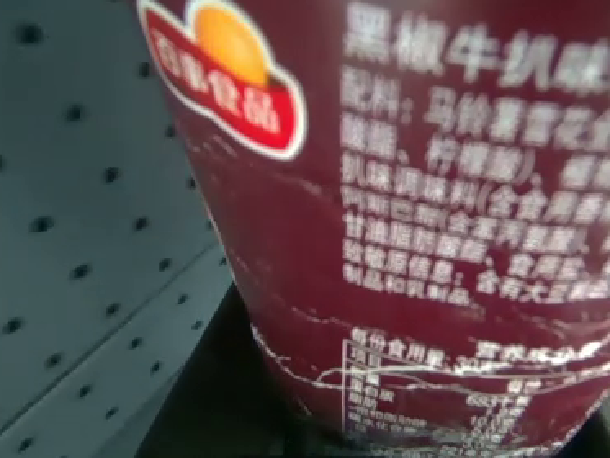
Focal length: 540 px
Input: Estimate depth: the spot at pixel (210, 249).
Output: Somewhere near 22.6 centimetres.
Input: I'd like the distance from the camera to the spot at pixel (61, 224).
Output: Close to 16.6 centimetres.
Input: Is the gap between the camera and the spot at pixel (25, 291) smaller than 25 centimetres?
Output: Yes
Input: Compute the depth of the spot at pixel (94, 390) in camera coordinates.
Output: 21.2 centimetres or so.
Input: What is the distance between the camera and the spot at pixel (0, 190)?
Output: Somewhere near 14.7 centimetres.
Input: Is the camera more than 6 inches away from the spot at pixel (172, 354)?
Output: Yes
